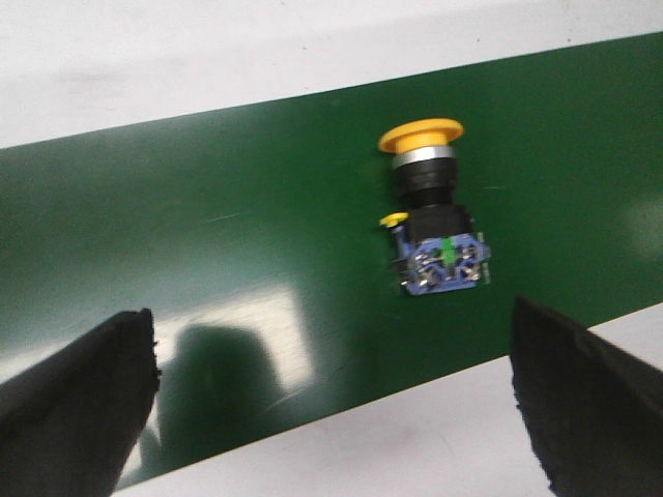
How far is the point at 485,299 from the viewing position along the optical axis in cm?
25.0

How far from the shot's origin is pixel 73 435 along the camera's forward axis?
0.252 ft

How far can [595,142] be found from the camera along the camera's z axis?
0.933ft

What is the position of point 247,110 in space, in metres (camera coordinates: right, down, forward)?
(-0.042, -0.057, 0.251)

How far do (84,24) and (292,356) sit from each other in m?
0.246

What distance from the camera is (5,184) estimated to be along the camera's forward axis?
0.223 metres

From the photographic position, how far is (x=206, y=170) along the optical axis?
241 millimetres

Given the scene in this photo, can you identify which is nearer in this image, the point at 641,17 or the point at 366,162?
the point at 366,162

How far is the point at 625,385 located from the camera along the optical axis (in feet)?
0.241

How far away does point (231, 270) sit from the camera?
0.764 feet

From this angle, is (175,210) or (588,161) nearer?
(175,210)

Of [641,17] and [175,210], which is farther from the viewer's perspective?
[641,17]

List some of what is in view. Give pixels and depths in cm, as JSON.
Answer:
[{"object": "belt", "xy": [208, 207], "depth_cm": 23.7}, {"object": "button", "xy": [435, 222], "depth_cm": 23.5}]

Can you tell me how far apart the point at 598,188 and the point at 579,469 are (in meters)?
0.229

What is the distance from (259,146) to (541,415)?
0.185 m

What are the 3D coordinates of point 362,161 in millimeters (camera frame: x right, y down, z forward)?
(15, -33, 256)

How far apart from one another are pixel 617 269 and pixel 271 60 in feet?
0.785

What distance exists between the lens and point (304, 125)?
254mm
